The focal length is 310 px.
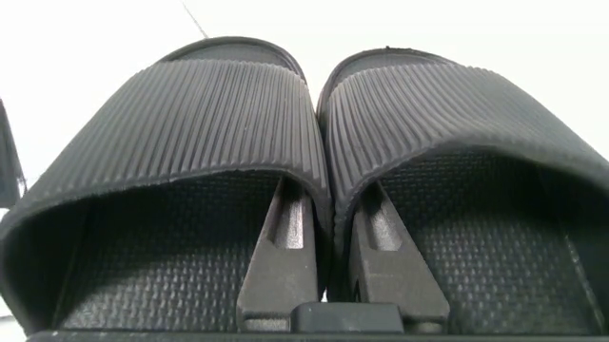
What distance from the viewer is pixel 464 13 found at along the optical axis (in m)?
0.347

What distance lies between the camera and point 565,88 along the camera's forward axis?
0.299 metres

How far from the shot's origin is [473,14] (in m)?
0.341

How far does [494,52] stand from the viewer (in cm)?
33.7

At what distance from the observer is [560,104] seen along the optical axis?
0.307 metres

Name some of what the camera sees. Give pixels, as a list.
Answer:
- black slippers [220,123]

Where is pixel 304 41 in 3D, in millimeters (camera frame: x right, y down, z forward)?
(2, -177, 423)

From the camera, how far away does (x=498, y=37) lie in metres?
0.330

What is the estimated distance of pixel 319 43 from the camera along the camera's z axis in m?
0.422

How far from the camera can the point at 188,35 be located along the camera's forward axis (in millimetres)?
459
